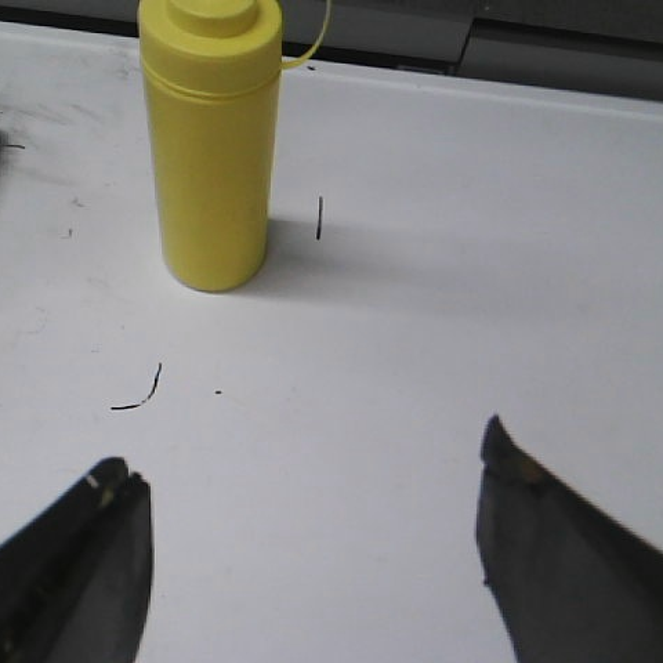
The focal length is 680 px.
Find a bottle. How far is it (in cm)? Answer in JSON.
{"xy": [210, 51], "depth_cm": 27.3}
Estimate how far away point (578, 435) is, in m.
0.377
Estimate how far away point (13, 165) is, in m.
0.446
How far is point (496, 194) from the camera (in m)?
0.476
